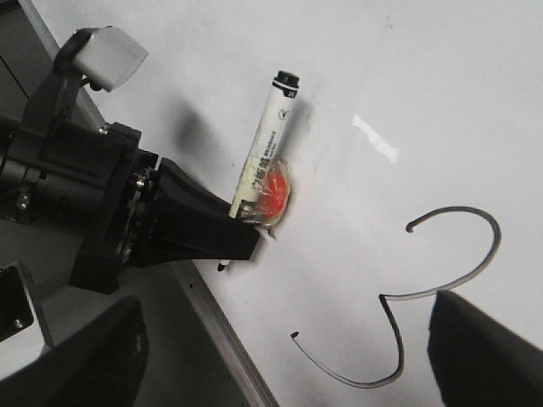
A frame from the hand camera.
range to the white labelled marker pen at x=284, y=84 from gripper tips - 0.17 m
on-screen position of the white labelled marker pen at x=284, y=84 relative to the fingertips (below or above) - above
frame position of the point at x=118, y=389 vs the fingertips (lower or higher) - lower
